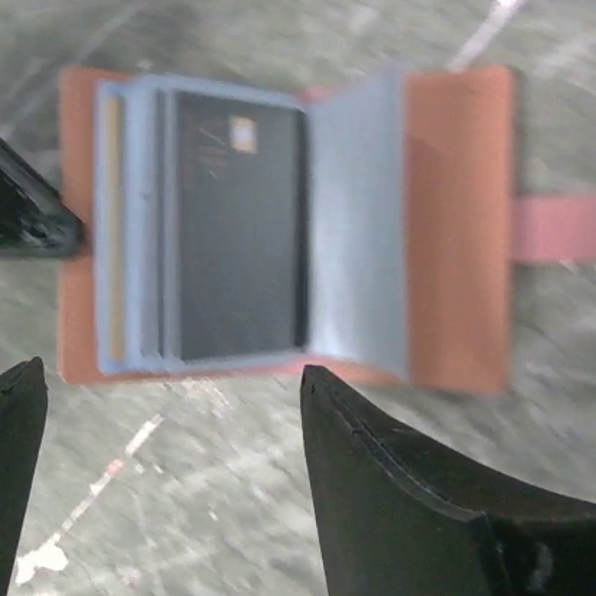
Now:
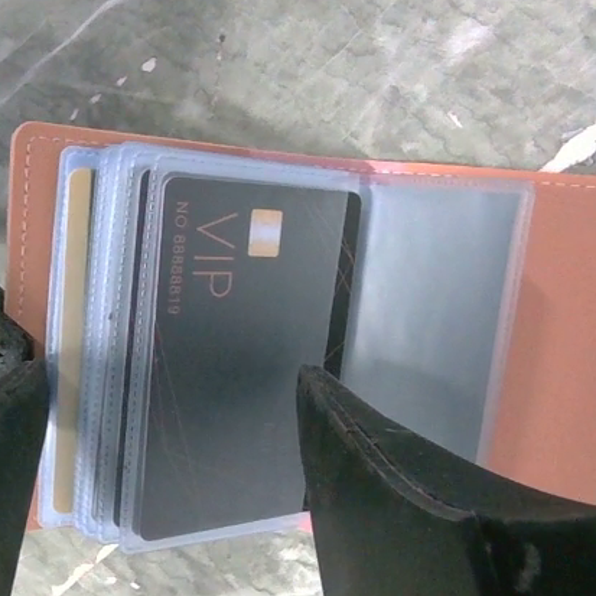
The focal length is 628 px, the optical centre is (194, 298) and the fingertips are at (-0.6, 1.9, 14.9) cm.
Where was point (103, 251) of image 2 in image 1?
[133, 149]
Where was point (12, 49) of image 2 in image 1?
[41, 64]
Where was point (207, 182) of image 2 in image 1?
[201, 97]
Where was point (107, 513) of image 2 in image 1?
[153, 347]
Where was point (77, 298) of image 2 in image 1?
[115, 185]
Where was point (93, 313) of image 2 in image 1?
[129, 194]
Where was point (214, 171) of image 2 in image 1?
[205, 90]
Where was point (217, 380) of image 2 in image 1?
[224, 240]
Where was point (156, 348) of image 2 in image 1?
[180, 216]
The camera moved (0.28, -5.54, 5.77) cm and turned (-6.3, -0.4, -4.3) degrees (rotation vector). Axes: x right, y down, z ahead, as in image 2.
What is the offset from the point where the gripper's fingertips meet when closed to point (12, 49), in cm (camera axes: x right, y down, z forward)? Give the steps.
In image 1: (41, 64)
Lens distortion: small
With the camera's turn undone = (41, 64) rotated by (6.3, 0.4, 4.3) degrees = (60, -29)
Disparity in y = -29 - 49 = -78 px
Pixels from centre = -29 - 298 = -327 px
Depth = (focal length · move down - pixels from centre · move ahead) / disparity = (628 · (-5.54) - (-327) · 5.77) / (-78) = (-3479.12 - (-1886.79)) / (-78) = -1592.33 / (-78) = 20.4 cm
Right of the camera = (x - centre x) · depth / focal length = (12 - 194) · 20.4 / 628 = -5.9 cm
Down from the camera = (y - centre y) · depth / focal length = (49 - 298) · 20.4 / 628 = -8.1 cm
From the fingertips = (right, down, depth) - fingertips = (-5.9, -8.1, 20.4) - (-0.6, 1.9, 14.9) = (-5.3, -10.0, 5.5) cm
Between the fingers? no
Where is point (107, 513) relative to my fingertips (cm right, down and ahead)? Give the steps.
In image 1: (153, 347)
Lens distortion: small
With the camera's turn undone = (153, 347) rotated by (6.3, 0.4, 4.3) degrees = (157, 275)
Disparity in y = 275 - 513 = -238 px
Pixels from centre = 275 - 298 = -23 px
Depth = (focal length · move down - pixels from centre · move ahead) / disparity = (628 · (-5.54) - (-23) · 5.77) / (-238) = (-3479.12 - (-132.71)) / (-238) = -3346.41 / (-238) = 14.1 cm
Right of the camera = (x - centre x) · depth / focal length = (107 - 194) · 14.1 / 628 = -2.0 cm
Down from the camera = (y - centre y) · depth / focal length = (513 - 298) · 14.1 / 628 = 4.8 cm
From the fingertips = (right, down, depth) - fingertips = (-2.0, 4.8, 14.1) - (-0.6, 1.9, 14.9) = (-1.4, 2.9, -0.8) cm
Between the fingers? maybe
